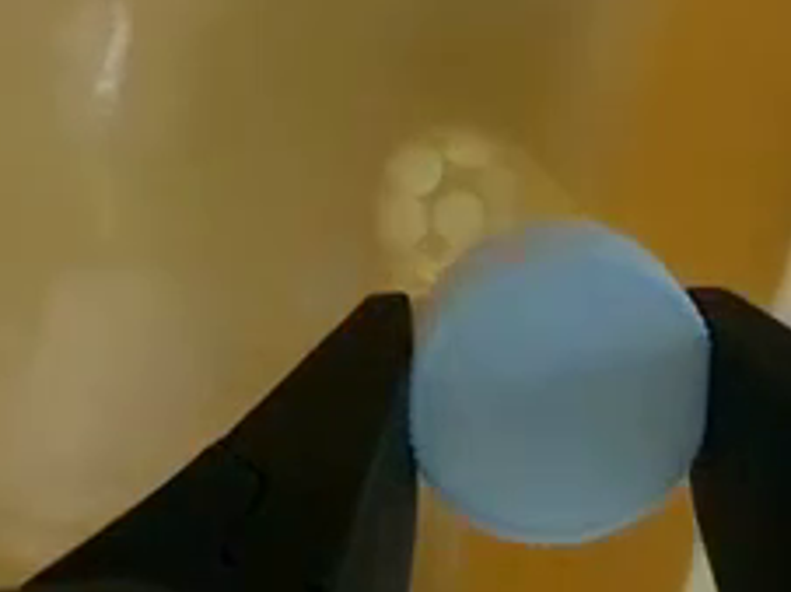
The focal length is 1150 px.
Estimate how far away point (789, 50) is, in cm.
13.5
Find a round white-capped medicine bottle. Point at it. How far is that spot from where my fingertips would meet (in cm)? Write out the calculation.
Where the fingertips would meet: at (575, 350), depth ≈ 10.9 cm
Round white-capped medicine bottle: at (558, 376), depth ≈ 9.7 cm
Ahead = object depth − fingertip depth = 9.7 − 10.9 = -1.2 cm
Right of the fingertips ≈ -0.3 cm
Down from the fingertips ≈ 0.0 cm
Straight-line distance = √(ahead² + right² + down²) = √((-1.2)² + (-0.3)² + 0.0²) = 1.2 cm
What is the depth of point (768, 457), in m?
0.088
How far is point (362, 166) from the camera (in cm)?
16.5
